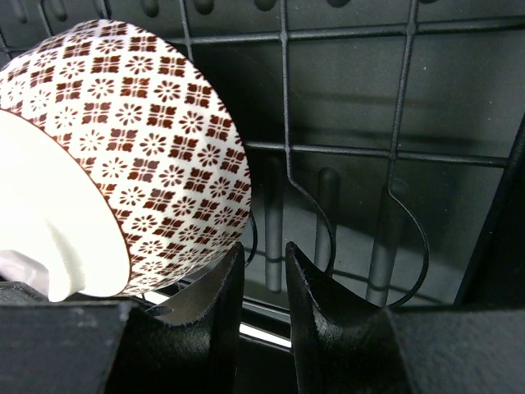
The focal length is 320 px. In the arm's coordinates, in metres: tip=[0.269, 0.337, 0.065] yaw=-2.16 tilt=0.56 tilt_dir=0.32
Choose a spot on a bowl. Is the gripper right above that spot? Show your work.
Bowl: pixel (140, 148)
Going straight down, the gripper lands at: (286, 216)
Error right in the picture ~ -0.021 m
Error up in the picture ~ 0.057 m
Picture right, in the arm's axes = (cos(yaw), sin(yaw)) = (cos(-2.16), sin(-2.16)) = (-0.556, -0.831)
Picture up, in the arm's axes = (-sin(yaw), cos(yaw)) = (0.831, -0.556)
Move = error right * picture right + error up * picture up = -0.021 * (-0.556, -0.831) + 0.057 * (0.831, -0.556) = (0.059, -0.014) m
Target = tip + move = (0.269, 0.337) + (0.059, -0.014) = (0.328, 0.323) m
Length of the move = sqrt(0.059**2 + (-0.014)**2) = 0.061 m
Lined up (within 0.02 m)? 0.061 >= 0.02, so no
